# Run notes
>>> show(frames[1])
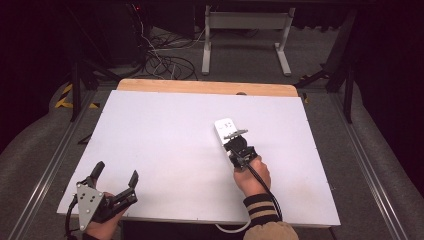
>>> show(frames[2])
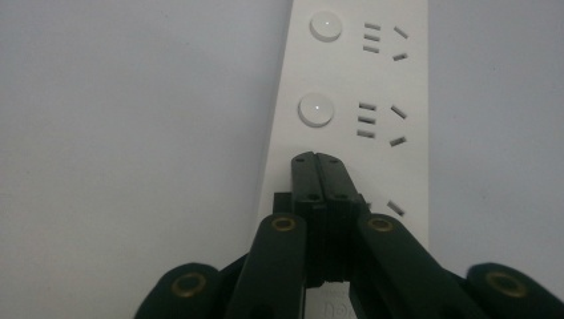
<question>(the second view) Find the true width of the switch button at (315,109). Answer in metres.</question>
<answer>Something like 0.015 meters.</answer>
